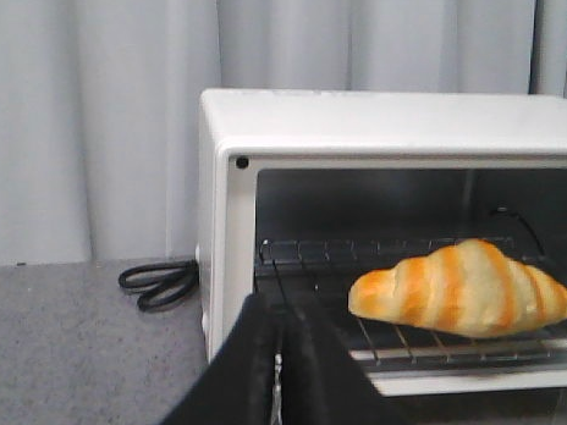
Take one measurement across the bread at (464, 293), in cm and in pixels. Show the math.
Actual size ≈ 6.7 cm
Edge pixels: (457, 333), (474, 239)
Apparent size = √((474 - 457)² + (333 - 239)²) = 96 px
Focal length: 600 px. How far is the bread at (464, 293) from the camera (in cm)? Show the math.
Distance = focal length × actual size / apparent size = 600 × 6.7 / 96 = 41.9 cm
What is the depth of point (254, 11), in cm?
64.6
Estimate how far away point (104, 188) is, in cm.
64.3
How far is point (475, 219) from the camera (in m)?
0.644
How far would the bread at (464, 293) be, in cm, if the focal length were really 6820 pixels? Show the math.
Distance = focal length × actual size / apparent size = 6820 × 6.7 / 96 = 476.0 cm
